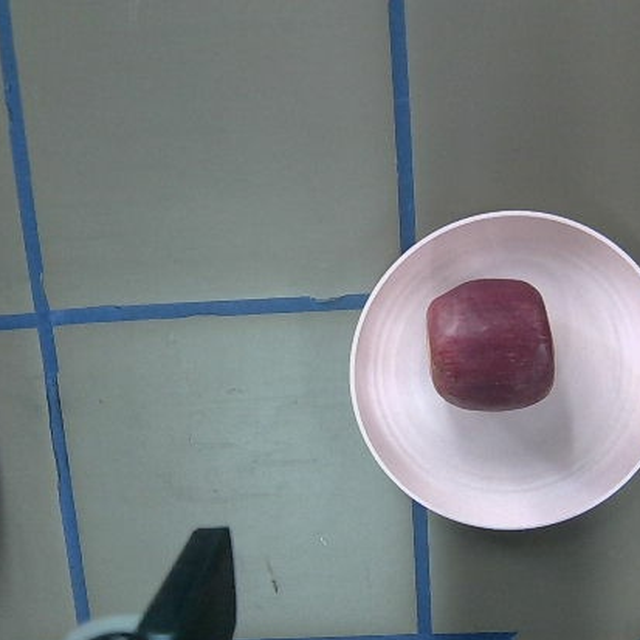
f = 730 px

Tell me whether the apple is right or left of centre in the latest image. right
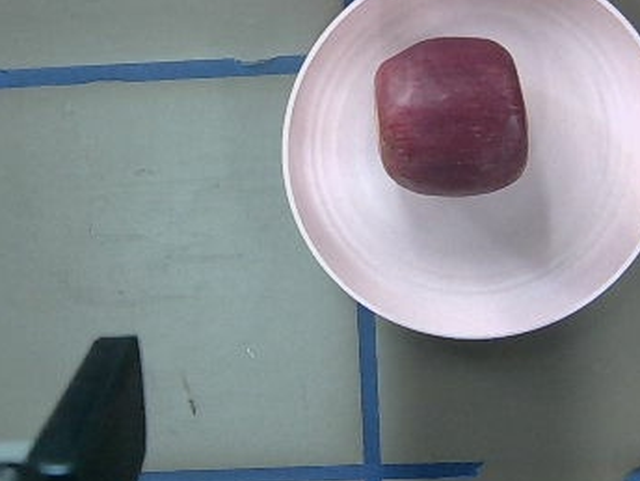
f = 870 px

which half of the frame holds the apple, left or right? right
